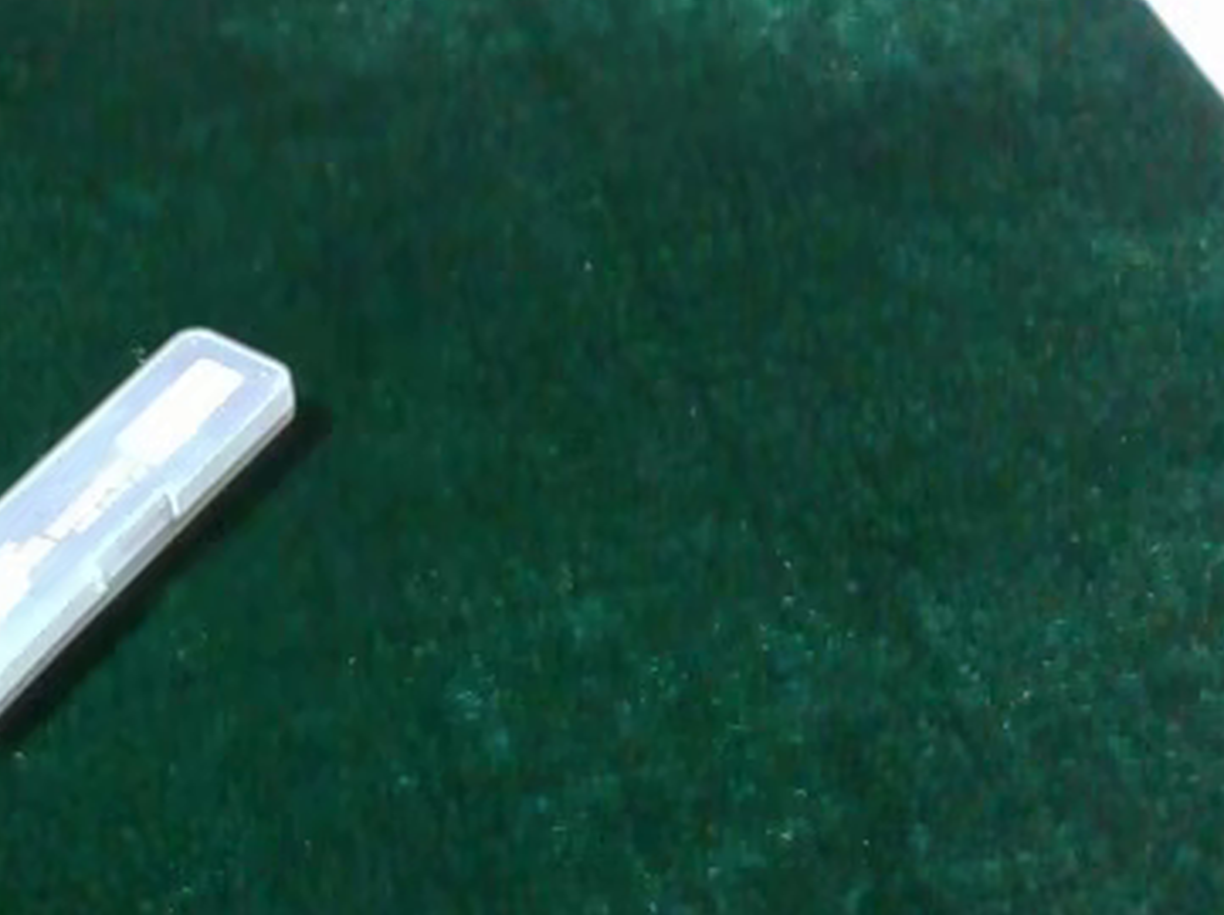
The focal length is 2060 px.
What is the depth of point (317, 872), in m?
0.440
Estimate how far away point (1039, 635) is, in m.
0.472
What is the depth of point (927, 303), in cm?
54.5
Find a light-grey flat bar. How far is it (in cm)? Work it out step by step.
Position in the image: (59, 537)
Endpoints: (1, 496), (111, 606)
Size in pixels = √((111 - 1)² + (606 - 496)²) = 156 px
Physical size ≈ 3.9 cm
Distance = focal length · physical size / size in pixels = 2060 · 3.9 / 156 = 51.5 cm
